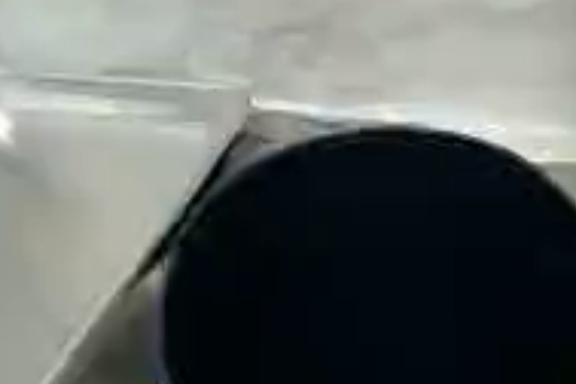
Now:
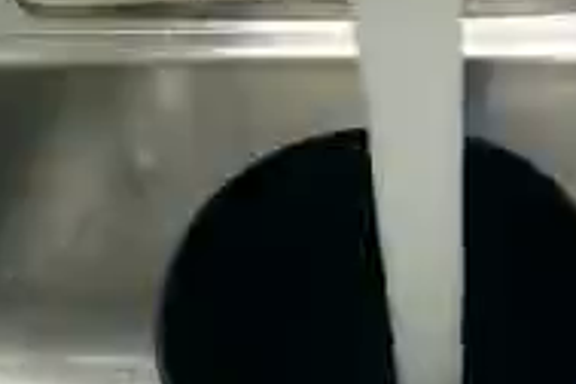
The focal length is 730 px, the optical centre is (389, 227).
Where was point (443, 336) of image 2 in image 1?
out of view
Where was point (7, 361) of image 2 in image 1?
out of view
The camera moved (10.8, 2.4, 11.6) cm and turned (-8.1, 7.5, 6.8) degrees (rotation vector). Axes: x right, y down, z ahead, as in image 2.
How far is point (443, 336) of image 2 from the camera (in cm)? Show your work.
Same point in image 1: out of view, so can't triangulate
Depth ≈ 10.1 cm
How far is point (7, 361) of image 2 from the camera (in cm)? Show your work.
Same point in image 1: out of view, so can't triangulate
Depth ≈ 39.6 cm
